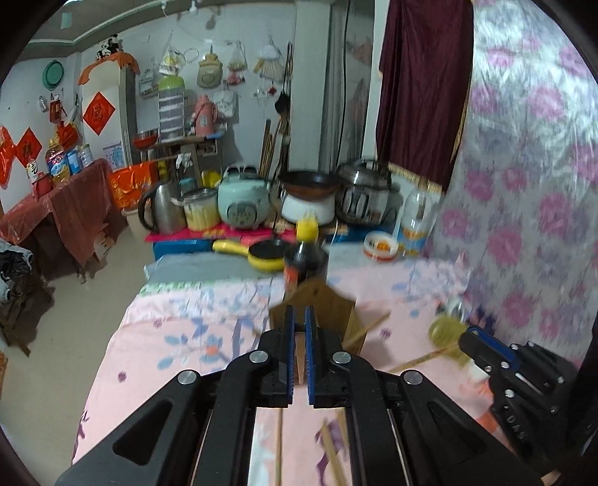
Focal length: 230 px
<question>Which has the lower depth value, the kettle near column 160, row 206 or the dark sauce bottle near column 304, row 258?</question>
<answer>That would be the dark sauce bottle.</answer>
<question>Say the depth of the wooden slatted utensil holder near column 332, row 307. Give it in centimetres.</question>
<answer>That's 36.5 cm.</answer>
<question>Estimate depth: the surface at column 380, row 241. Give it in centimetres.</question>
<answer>It's roughly 76.6 cm from the lens.</answer>
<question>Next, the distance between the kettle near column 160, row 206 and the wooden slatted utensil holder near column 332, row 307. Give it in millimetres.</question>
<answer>Looks like 834 mm.</answer>
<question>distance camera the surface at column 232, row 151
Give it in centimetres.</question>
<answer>The surface at column 232, row 151 sits about 212.6 cm away.</answer>
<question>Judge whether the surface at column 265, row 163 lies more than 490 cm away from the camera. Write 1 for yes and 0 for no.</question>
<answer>0</answer>
